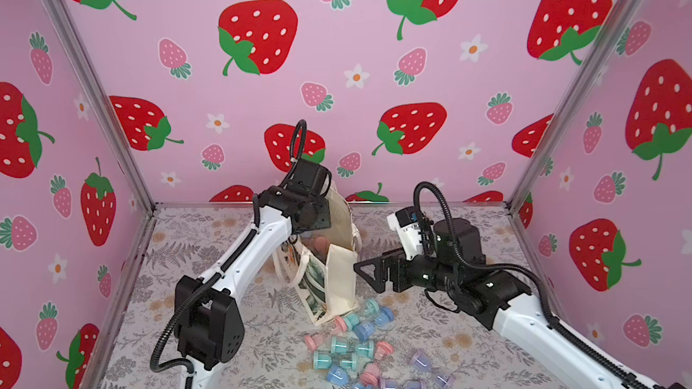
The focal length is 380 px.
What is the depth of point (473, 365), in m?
0.91
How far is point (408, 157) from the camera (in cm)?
114.4
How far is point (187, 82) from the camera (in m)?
0.96
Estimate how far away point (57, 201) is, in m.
0.83
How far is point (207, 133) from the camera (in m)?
1.07
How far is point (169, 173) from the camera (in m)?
1.18
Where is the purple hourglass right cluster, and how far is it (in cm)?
(421, 361), 88.2 cm
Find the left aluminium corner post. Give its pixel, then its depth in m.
(60, 9), 0.799 m
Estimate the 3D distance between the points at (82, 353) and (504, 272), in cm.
94.0
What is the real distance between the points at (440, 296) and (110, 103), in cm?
100.0
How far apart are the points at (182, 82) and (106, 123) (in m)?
0.23
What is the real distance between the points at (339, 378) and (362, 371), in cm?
6.1
